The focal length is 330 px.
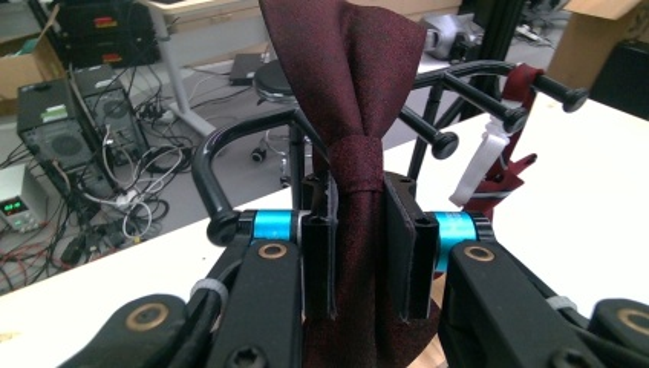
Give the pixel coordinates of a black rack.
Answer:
(447, 141)

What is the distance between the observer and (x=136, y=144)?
1450 millimetres

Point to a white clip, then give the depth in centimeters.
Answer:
(482,164), 20.4 centimeters

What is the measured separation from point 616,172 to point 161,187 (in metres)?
1.42

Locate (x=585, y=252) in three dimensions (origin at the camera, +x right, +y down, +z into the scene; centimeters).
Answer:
(25.8, 6.7, 32.6)

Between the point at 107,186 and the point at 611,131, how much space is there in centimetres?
150.7

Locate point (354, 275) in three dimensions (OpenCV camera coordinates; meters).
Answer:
(0.007, 0.022, 0.082)

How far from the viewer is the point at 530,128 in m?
0.50

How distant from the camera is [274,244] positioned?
7.3 centimetres

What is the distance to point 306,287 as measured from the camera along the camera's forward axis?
78 mm

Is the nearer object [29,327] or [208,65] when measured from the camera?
[29,327]

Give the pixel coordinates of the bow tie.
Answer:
(345, 69)

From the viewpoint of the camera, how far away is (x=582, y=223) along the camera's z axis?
35.4 centimetres

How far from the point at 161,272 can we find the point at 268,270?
12.24 inches

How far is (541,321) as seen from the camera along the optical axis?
0.163 feet

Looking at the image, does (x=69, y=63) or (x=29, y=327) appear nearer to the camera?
(x=29, y=327)

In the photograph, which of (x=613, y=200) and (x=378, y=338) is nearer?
(x=378, y=338)

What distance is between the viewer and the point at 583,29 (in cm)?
178.1

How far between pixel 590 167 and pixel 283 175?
1123 millimetres

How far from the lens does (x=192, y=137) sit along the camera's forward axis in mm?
1638
